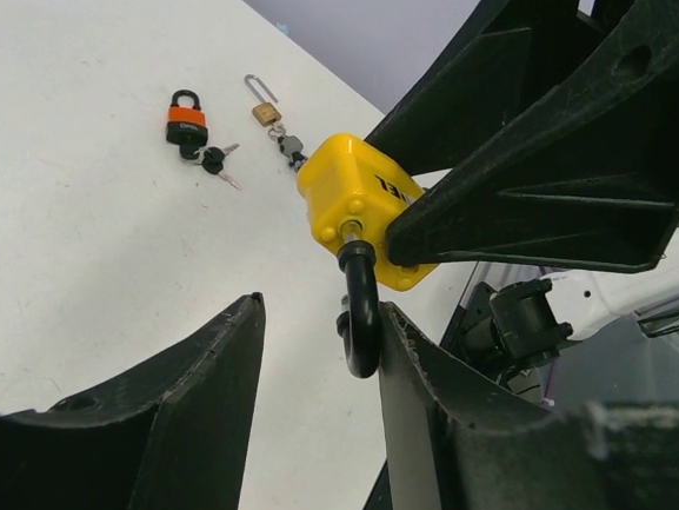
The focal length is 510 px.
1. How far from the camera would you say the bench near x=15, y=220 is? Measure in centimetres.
47.0 centimetres
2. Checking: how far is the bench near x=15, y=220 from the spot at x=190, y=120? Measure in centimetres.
21.0 centimetres
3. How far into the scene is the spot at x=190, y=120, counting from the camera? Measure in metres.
0.580 metres
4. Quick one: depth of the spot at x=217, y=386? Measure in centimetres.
9.6 centimetres
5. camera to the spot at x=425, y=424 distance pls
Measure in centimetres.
6.9 centimetres
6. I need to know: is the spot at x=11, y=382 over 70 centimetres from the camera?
no
